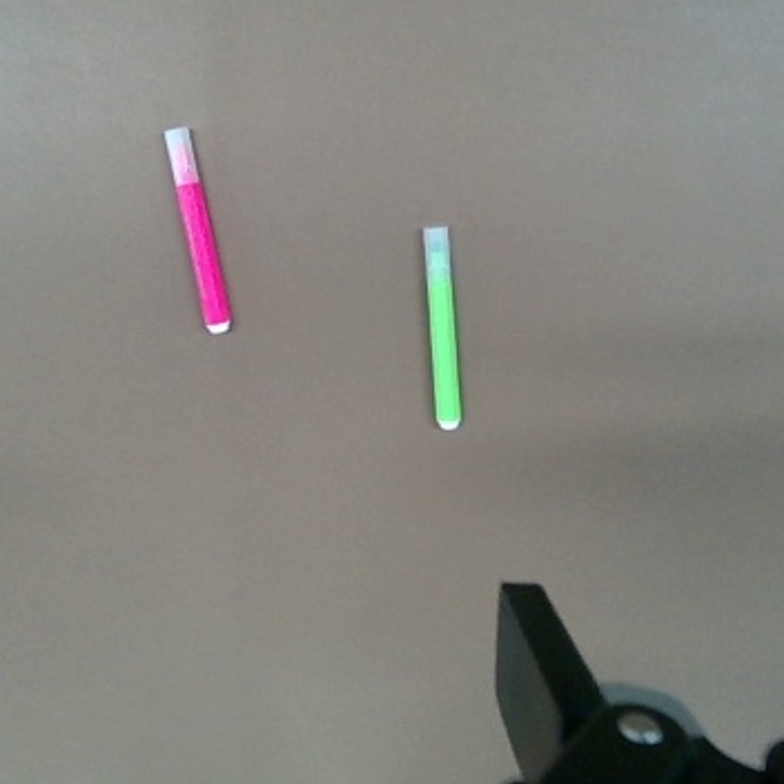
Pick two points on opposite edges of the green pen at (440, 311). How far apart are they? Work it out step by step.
Real size ~ 13.2 cm
Opposite edges: (435, 227), (449, 427)
Apparent size = sqrt((449 - 435)**2 + (427 - 227)**2) = 200 px
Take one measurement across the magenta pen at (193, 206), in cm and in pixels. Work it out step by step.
Real size ~ 13.4 cm
Opposite edges: (176, 128), (221, 332)
Apparent size = sqrt((221 - 176)**2 + (332 - 128)**2) = 209 px
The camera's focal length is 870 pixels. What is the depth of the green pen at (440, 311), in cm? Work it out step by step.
Distance = focal length * real size / apparent size = 870 * 13.2 / 200 = 57.4 cm
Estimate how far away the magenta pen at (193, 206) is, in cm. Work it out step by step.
Distance = focal length * real size / apparent size = 870 * 13.4 / 209 = 55.8 cm
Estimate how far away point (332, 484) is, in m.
0.583
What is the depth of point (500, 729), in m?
0.604
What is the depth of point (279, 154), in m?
0.553
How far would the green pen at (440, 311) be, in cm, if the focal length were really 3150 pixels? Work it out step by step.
Distance = focal length * real size / apparent size = 3150 * 13.2 / 200 = 207.9 cm
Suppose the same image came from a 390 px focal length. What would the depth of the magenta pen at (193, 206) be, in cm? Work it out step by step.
Distance = focal length * real size / apparent size = 390 * 13.4 / 209 = 25.0 cm
